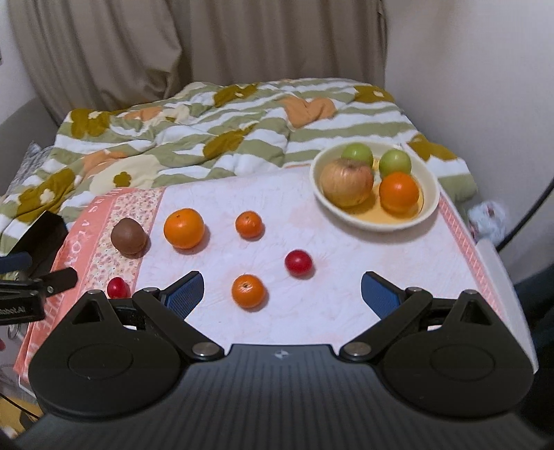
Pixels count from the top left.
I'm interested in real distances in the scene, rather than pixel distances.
The distance separating the spot at pixel (462, 264) and the spot at pixel (390, 169) is roughly 7.0 inches.
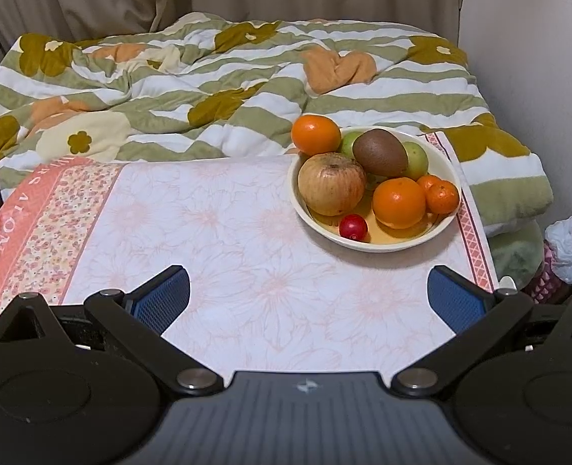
The distance separating the spot at pixel (77, 323) and the spot at pixel (442, 4) is roughly 61.6 inches.
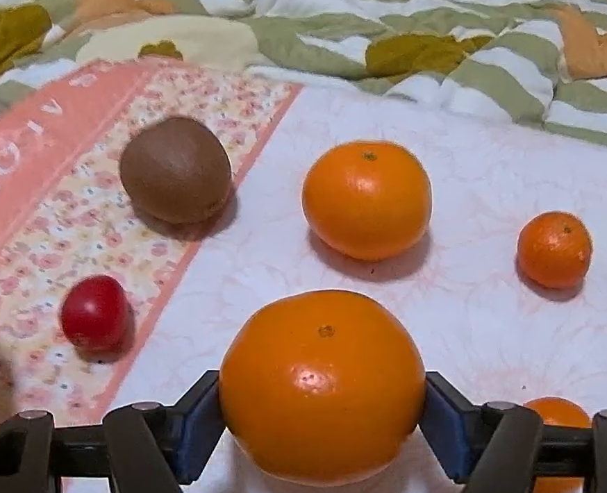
The distance separating the spot at pixel (219, 166) and the spot at pixel (360, 368) is roughly 6.0 inches.
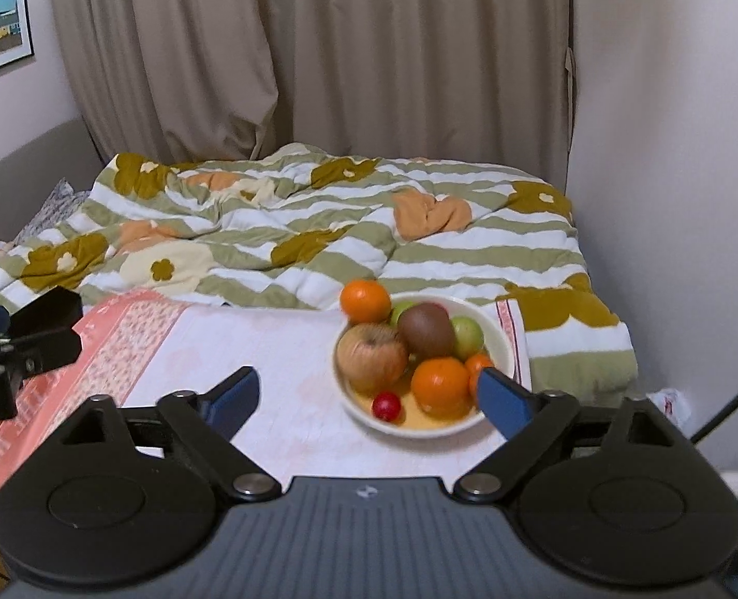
The distance separating the spot at pixel (341, 492) and the spot at pixel (335, 116) is roughly 61.0 inches.
